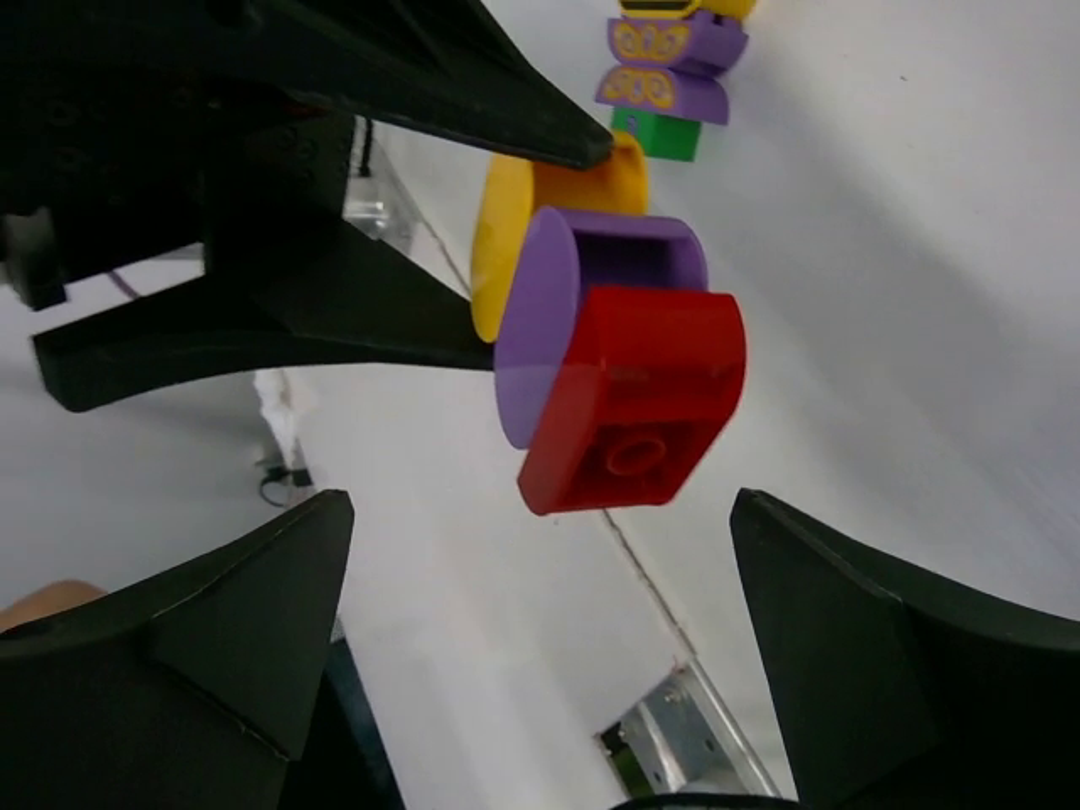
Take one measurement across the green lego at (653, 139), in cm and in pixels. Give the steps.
Actual size ≈ 1.8 cm
Opposite edges: (650, 156), (658, 115)
Size in the image = √((658 − 650)² + (156 − 115)²) = 42 px
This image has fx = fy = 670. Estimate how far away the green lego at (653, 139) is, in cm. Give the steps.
Depth = focal length × actual size ÷ size in the image = 670 × 1.8 ÷ 42 = 28.7 cm
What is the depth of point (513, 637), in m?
0.527
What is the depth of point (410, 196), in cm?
59.0
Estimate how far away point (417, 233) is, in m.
0.580
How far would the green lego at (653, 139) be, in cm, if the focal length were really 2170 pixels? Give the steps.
Depth = focal length × actual size ÷ size in the image = 2170 × 1.8 ÷ 42 = 93.0 cm
